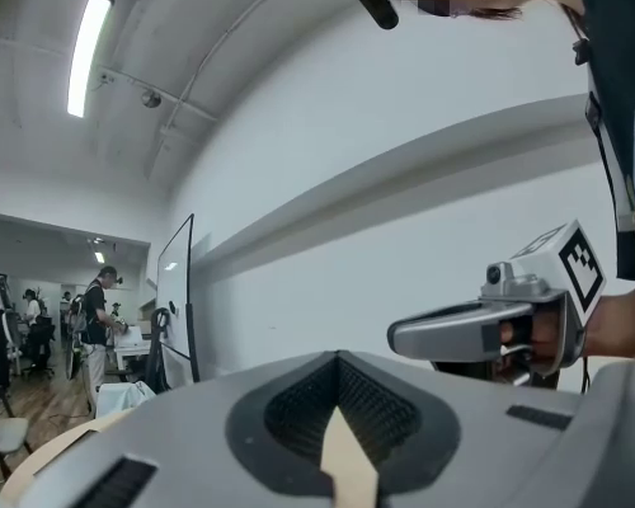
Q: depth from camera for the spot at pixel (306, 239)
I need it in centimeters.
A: Approx. 87.3 centimeters.
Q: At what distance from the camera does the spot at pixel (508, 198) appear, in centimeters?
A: Approx. 39.3 centimeters.
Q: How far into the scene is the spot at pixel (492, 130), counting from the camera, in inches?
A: Approx. 14.9 inches.
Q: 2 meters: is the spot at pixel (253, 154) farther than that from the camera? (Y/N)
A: N.
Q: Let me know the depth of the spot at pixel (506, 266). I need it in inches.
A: Approx. 5.1 inches.
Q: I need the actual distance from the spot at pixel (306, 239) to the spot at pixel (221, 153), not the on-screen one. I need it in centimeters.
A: Approx. 119.5 centimeters.
